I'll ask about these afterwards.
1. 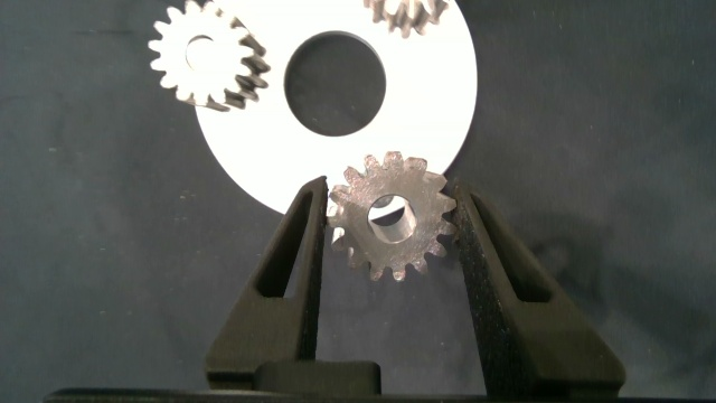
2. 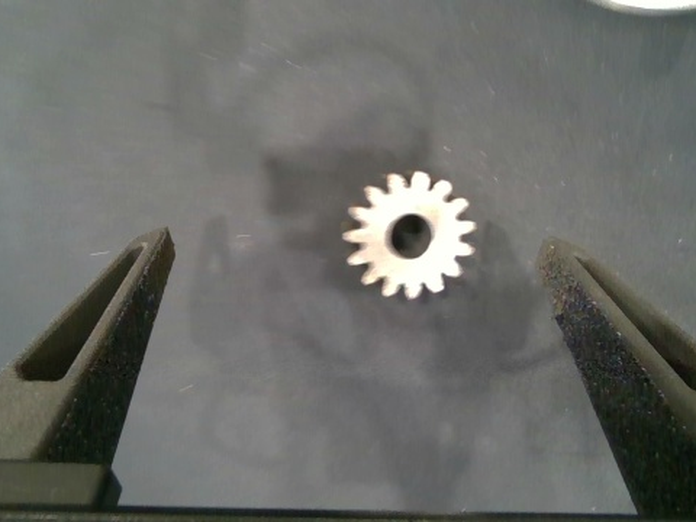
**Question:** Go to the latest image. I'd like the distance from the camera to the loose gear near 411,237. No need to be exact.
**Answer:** roughly 162 mm

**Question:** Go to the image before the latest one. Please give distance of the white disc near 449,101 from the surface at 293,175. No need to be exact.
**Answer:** roughly 87 mm

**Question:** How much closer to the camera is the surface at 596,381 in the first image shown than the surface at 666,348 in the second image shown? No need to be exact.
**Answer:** 30 mm

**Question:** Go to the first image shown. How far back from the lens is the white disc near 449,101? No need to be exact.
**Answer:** roughly 182 mm

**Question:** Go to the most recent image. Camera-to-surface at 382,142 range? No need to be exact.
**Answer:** roughly 173 mm

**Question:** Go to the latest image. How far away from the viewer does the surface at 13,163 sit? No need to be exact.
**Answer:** roughly 167 mm

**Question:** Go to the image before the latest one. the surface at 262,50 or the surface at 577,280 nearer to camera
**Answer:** the surface at 262,50

